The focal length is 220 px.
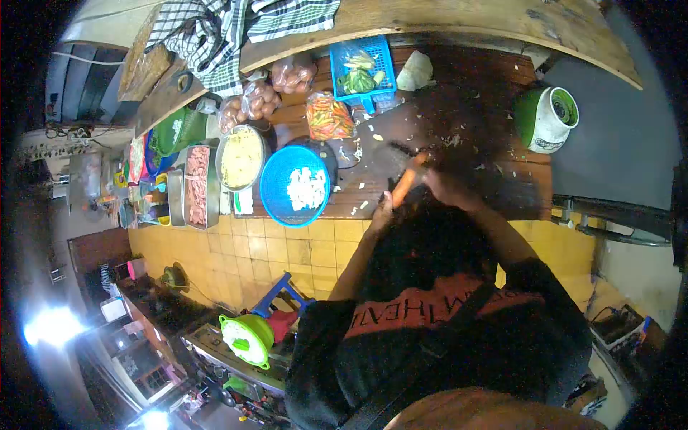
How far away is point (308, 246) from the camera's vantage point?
1561 mm

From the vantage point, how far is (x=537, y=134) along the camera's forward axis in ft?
1.356

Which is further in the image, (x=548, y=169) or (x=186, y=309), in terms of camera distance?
(x=186, y=309)

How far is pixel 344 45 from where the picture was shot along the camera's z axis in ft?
1.712

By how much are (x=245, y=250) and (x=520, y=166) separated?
1917mm

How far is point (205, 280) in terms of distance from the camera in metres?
2.031

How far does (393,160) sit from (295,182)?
0.318 meters

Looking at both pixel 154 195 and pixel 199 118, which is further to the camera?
pixel 154 195

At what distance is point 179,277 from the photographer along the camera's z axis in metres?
2.055

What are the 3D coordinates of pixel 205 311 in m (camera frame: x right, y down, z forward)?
(-1.528, 0.999, 1.780)

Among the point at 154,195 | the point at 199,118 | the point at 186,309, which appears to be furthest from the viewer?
the point at 186,309

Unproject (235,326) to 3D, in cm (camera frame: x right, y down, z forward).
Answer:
(-66.1, 62.7, 102.0)

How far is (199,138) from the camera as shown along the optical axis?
76.0 cm

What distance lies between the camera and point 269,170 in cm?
62.3

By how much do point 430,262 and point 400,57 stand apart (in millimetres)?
626

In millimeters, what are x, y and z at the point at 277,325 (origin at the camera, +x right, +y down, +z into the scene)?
(-456, 673, 1189)

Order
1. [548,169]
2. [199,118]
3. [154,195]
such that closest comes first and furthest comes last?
[548,169], [199,118], [154,195]

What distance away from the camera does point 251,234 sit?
1700mm

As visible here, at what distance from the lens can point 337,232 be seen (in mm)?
1500

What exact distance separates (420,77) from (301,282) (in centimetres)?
155.5

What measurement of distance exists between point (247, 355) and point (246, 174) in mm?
1107

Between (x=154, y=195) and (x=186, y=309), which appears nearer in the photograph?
(x=154, y=195)

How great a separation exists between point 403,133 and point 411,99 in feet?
0.389
